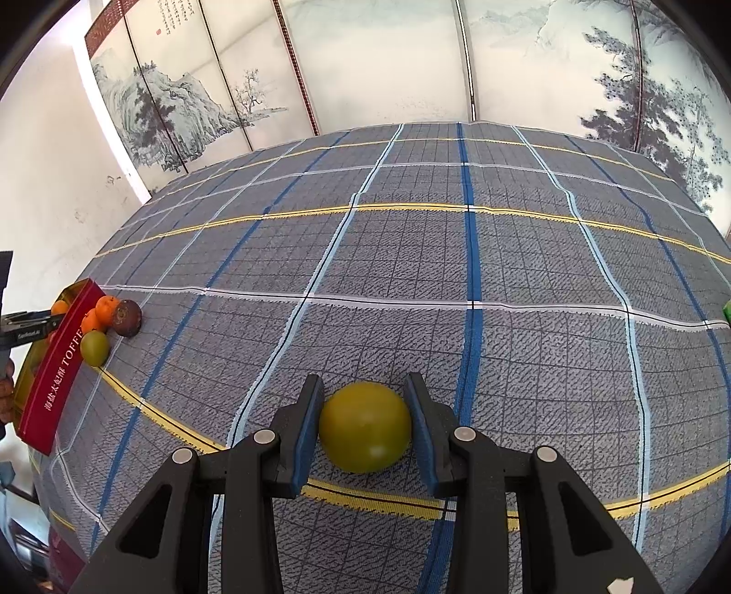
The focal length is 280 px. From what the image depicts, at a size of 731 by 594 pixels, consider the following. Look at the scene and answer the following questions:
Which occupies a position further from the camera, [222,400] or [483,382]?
[222,400]

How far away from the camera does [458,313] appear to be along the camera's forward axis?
0.488 feet

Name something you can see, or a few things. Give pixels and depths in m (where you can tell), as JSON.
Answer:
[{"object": "red-sided tray", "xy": [55, 370]}, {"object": "yellow-green fruit", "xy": [364, 427], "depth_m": 0.090}, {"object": "checked tablecloth", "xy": [457, 274], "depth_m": 0.168}, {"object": "painted folding screen", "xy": [366, 69], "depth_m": 0.580}]

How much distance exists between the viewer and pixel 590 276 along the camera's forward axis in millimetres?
143

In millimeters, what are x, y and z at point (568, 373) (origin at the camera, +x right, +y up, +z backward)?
(101, -31, -111)

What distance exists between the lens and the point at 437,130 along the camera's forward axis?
0.38 m

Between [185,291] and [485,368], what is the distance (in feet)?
0.81

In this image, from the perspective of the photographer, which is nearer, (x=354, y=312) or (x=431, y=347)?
(x=431, y=347)

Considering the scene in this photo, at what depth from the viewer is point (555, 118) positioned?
0.48 meters

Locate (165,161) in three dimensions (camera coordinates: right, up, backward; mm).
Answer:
(-1159, 861, -1157)

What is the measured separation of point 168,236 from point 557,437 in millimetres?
481

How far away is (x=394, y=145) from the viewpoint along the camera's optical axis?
1.155 ft

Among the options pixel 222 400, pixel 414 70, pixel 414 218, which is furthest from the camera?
pixel 414 70

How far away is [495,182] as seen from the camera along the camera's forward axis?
238mm

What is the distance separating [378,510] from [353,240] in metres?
0.18

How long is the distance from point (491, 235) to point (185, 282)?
27.5 cm

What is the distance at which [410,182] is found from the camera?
0.26m

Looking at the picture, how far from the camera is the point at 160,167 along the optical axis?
1190 millimetres
